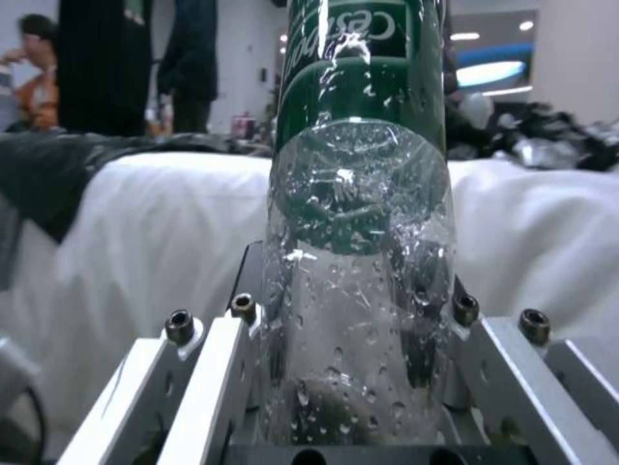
Q: Report the point-to-point distance between pixel [207, 305] and pixel [167, 305]. Use cm. Roughly is fine. Write numbers in words.
A: three centimetres
Q: Say the depth of pixel [207, 305]. Use cm. Roughly is fine. Write numbers in words.
A: twenty-seven centimetres
Q: Give me the depth of pixel [167, 305]. Use cm. Roughly is fine. Write numbers in words.
A: twenty-seven centimetres
